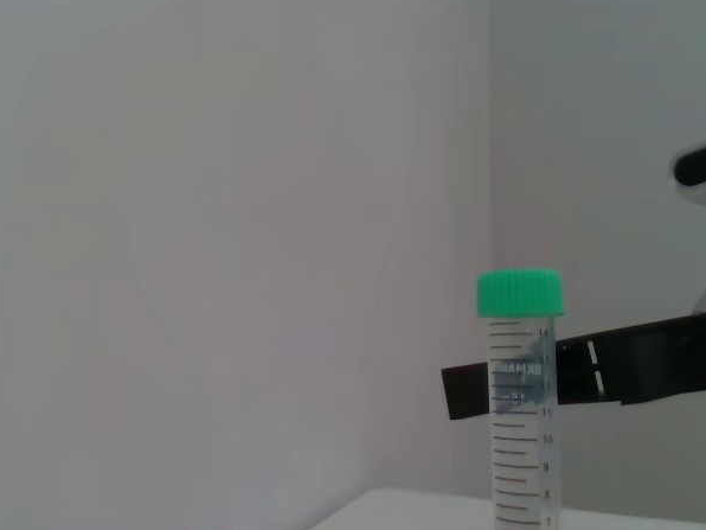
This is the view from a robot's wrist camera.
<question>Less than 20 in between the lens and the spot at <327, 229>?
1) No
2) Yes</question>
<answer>1) No</answer>
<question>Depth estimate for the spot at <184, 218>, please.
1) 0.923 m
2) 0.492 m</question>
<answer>2) 0.492 m</answer>
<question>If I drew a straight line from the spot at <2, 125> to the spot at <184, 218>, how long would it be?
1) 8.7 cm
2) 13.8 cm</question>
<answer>2) 13.8 cm</answer>
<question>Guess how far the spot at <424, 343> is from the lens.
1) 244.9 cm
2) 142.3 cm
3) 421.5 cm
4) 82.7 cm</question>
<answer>4) 82.7 cm</answer>
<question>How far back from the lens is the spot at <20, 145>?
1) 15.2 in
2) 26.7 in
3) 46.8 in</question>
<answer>1) 15.2 in</answer>
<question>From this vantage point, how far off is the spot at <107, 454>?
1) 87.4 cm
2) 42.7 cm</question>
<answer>2) 42.7 cm</answer>
